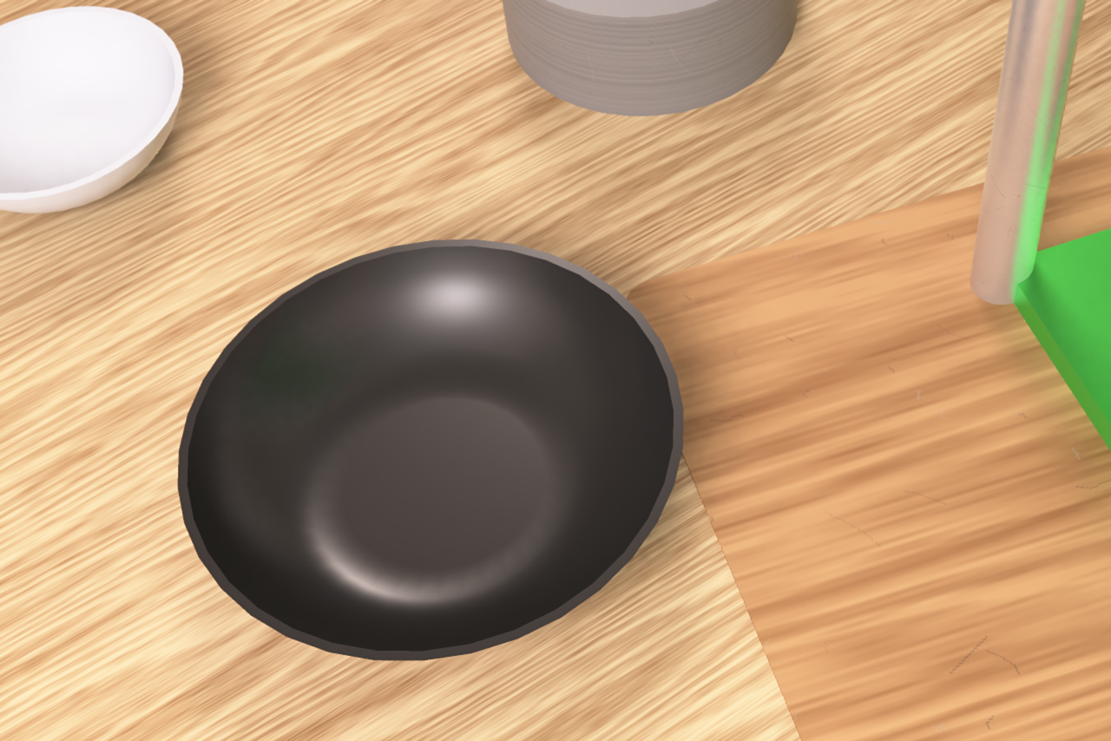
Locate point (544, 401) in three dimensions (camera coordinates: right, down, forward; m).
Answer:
(-0.004, 0.010, 0.537)

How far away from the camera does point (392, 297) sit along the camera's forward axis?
0.55 meters

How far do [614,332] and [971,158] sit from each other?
6.16 inches

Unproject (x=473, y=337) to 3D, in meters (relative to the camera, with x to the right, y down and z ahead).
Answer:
(-0.027, -0.011, 0.549)

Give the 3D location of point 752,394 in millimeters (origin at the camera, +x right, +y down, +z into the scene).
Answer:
(64, 8, 534)

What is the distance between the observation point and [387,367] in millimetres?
549

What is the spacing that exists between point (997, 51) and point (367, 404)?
27.3 centimetres

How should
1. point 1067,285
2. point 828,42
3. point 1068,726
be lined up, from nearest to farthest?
point 1068,726, point 1067,285, point 828,42

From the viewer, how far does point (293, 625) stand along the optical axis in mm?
469

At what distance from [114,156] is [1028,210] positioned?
1.102 ft

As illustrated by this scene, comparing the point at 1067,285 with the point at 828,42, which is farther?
the point at 828,42

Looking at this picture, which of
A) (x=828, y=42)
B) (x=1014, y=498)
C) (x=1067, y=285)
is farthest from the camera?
(x=828, y=42)

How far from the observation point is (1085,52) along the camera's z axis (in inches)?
24.17

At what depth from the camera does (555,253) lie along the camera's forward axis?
58.1 cm

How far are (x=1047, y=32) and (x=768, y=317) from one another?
0.14 metres

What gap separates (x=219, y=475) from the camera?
20.13 inches

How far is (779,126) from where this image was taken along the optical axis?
1.991ft

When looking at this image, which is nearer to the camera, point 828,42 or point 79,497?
point 79,497

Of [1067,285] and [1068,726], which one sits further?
[1067,285]

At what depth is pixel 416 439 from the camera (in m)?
0.53

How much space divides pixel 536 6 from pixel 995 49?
0.569 ft

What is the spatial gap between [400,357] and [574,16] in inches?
5.50

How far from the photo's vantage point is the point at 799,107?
0.61m
